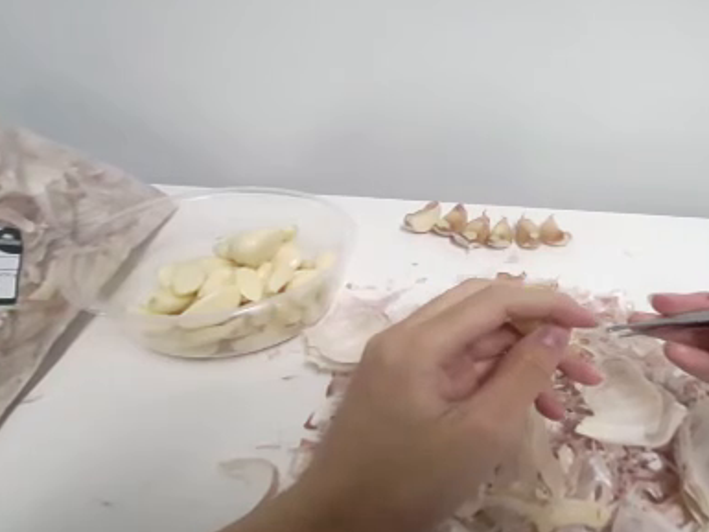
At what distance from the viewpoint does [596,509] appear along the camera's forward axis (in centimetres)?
23.1

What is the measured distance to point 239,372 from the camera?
337 mm

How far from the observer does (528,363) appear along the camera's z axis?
19.3 centimetres

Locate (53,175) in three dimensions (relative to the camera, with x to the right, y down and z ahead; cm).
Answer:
(-14.7, -6.5, 34.0)

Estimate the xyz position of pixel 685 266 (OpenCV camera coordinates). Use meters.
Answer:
(0.230, 0.004, 0.369)

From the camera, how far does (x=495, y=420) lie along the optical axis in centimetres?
18.2

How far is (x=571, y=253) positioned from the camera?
1.277ft

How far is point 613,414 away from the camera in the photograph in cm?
25.3

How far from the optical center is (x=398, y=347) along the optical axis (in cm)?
19.1

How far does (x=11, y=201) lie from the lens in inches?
12.40

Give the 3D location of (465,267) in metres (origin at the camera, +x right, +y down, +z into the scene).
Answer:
(0.075, 0.002, 0.388)

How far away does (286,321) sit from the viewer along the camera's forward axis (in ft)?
1.06
